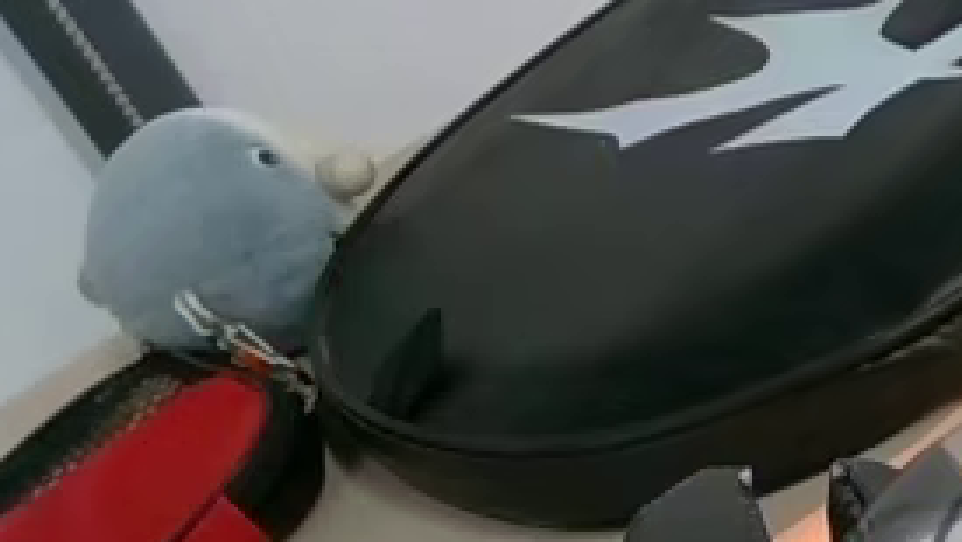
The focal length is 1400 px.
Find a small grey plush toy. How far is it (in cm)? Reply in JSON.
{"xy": [208, 229], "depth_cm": 36.7}
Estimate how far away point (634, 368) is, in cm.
26.8
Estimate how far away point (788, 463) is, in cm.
25.7
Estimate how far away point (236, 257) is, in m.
0.366
